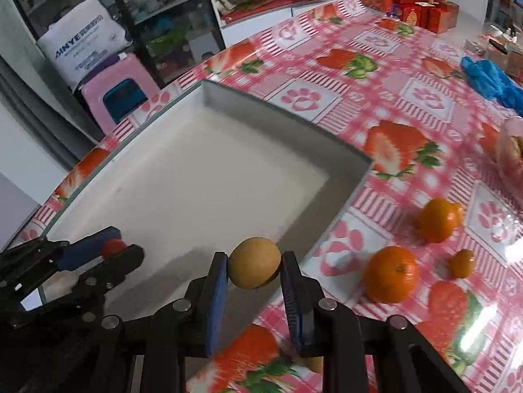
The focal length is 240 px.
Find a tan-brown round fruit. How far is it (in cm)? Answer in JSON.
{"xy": [255, 261], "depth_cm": 10.9}
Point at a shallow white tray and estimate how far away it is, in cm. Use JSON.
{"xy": [223, 167], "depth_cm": 22.3}
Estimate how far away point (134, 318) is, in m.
0.16
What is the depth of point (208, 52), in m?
1.27
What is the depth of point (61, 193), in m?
0.22
